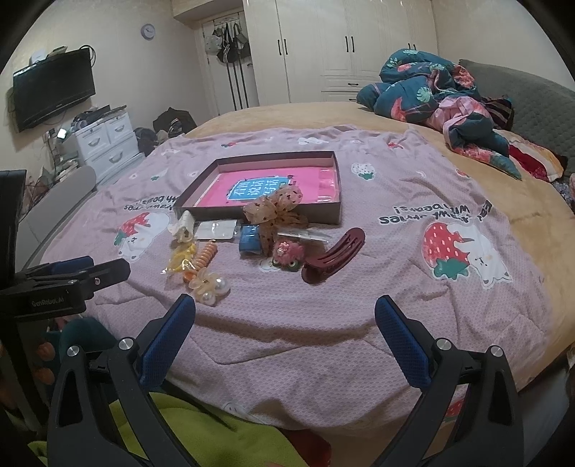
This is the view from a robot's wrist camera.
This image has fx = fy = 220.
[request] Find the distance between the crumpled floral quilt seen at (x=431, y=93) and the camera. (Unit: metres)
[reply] ~0.732 metres
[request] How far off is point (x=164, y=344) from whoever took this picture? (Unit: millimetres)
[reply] ~74 millimetres
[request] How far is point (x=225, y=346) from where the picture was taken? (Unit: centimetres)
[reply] ~20.6 centimetres
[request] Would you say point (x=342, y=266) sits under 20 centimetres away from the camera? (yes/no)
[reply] no
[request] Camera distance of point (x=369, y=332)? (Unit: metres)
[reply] ~0.195 metres
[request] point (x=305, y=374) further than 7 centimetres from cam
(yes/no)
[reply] yes
